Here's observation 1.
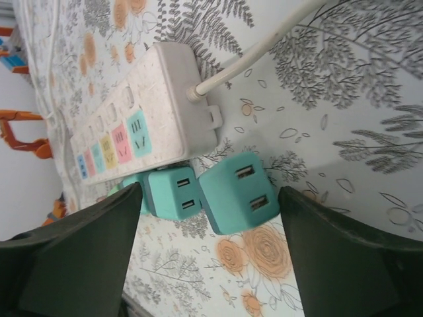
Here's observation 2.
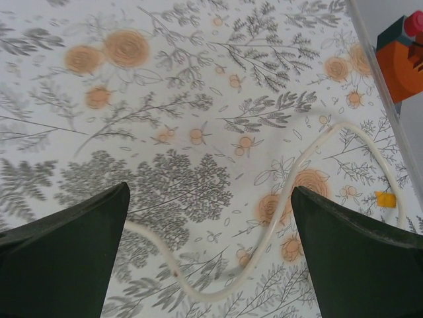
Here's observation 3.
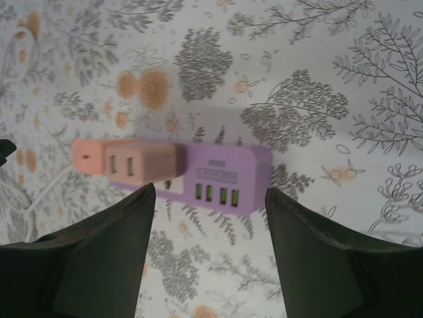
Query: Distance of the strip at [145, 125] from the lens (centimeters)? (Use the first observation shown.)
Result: About 19.7 centimeters.
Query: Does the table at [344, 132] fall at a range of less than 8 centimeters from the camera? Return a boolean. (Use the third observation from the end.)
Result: false
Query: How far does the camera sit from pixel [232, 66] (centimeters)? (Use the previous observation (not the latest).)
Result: Its depth is about 26.1 centimeters.
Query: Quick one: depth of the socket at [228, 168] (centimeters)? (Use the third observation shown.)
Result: Somewhere near 18.4 centimeters.
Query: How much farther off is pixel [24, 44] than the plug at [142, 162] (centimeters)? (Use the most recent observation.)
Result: My estimate is 22.8 centimeters.
